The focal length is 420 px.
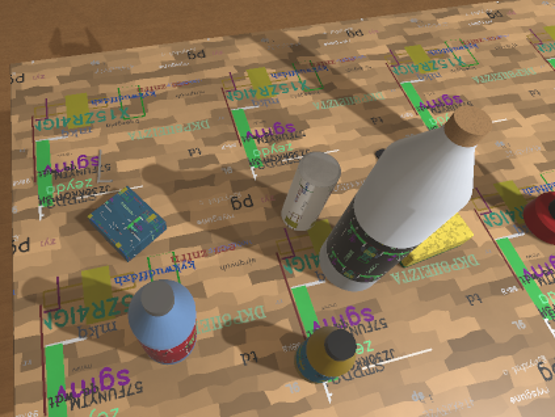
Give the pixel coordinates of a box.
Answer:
[127,223]

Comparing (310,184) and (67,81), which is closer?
(310,184)

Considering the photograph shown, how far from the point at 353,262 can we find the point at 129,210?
0.310 metres

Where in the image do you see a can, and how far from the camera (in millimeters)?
(310, 190), 527 millimeters

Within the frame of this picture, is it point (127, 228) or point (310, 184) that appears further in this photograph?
point (127, 228)

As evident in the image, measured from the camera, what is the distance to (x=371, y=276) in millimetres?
542

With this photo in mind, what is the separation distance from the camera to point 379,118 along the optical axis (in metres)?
0.761

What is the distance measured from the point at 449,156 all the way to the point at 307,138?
1.211 ft

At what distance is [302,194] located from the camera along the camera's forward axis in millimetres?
542

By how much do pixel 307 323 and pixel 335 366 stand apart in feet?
0.383

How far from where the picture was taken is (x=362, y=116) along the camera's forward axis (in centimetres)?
75.8

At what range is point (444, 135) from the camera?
0.361 metres

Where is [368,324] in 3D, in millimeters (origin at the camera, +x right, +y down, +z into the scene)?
(119, 155, 580)

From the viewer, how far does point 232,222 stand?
61.8cm

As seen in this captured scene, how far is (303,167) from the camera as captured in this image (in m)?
0.520

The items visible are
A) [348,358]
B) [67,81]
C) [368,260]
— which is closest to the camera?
[348,358]

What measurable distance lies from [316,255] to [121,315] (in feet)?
0.929

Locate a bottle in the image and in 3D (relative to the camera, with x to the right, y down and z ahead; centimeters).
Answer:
[404,199], at (11.4, -0.8, 39.6)

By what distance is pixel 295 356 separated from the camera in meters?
0.531

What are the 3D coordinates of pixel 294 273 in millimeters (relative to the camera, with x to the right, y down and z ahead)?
(23, 91, 596)
